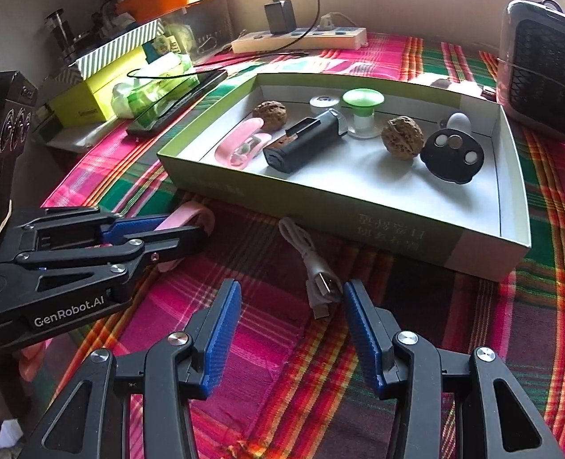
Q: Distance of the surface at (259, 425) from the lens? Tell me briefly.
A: The z-distance from the camera to the surface at (259, 425) is 10.2 centimetres.
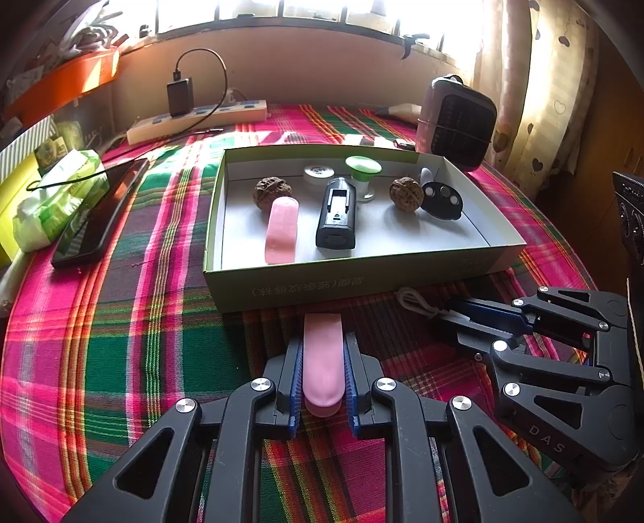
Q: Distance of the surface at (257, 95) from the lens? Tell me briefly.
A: The z-distance from the camera to the surface at (257, 95) is 43.2 centimetres.
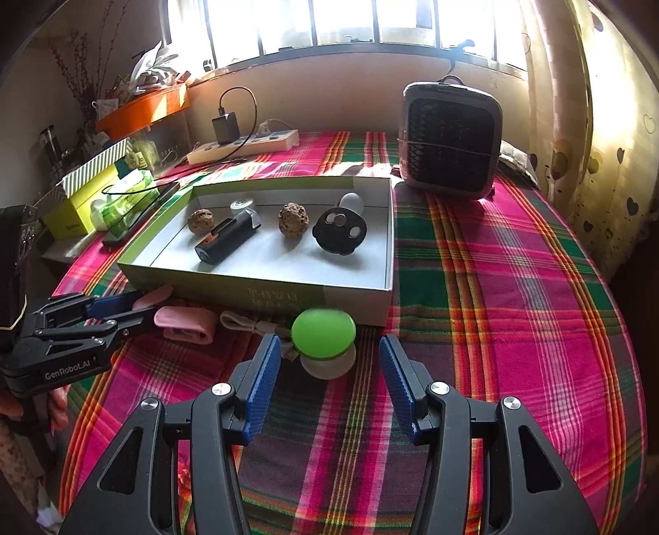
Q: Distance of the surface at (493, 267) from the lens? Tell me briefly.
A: The z-distance from the camera to the surface at (493, 267) is 18.5 centimetres.
